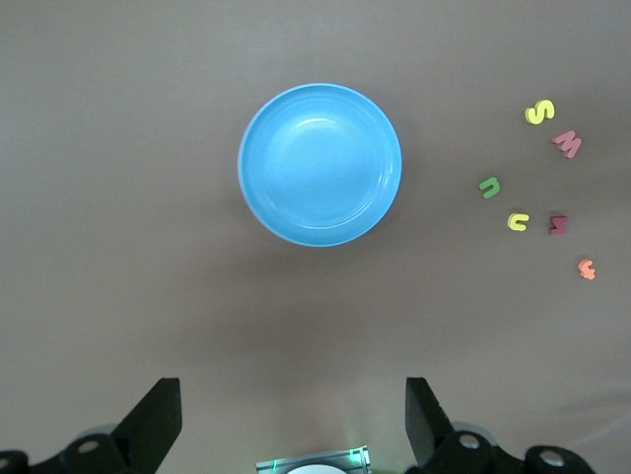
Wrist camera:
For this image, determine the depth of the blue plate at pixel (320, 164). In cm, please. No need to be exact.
48cm.
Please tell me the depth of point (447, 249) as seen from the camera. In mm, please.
531mm.
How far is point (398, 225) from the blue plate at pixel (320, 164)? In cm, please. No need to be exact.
13cm.
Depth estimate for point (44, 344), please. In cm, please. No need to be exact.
55cm.
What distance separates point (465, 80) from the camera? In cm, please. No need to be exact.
46cm.
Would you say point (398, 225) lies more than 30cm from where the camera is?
Yes.
